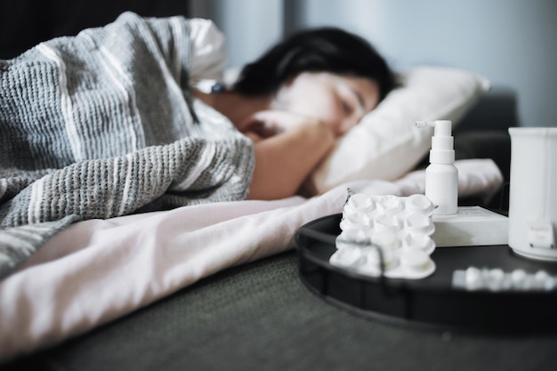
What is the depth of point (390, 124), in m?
0.87
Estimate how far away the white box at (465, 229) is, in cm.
50.8
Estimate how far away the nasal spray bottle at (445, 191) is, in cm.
51.9
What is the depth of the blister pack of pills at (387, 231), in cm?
44.0
